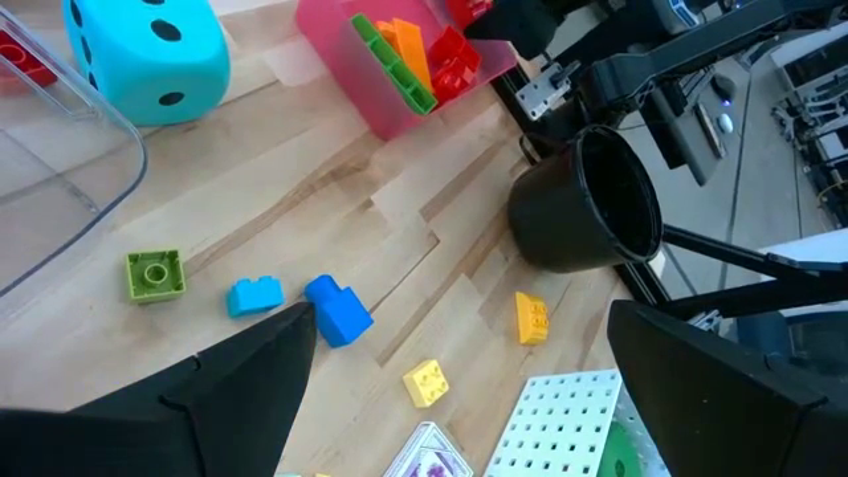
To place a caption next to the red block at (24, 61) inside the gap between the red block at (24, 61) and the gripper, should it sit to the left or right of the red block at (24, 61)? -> right
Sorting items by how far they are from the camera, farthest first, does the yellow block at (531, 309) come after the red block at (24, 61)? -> no
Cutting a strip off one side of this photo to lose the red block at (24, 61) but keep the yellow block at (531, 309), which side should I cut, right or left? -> left
